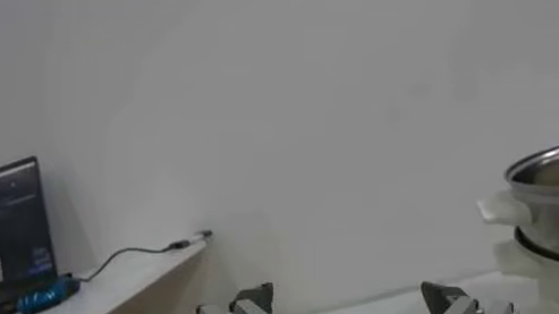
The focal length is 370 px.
Query: What's the white handle at [502, 210]'s width? Round it. Write numbers in words.
Result: five centimetres
Query: Let me know the depth of the white handle at [502, 210]. Round it. Write numbers in words.
Result: thirty-nine centimetres
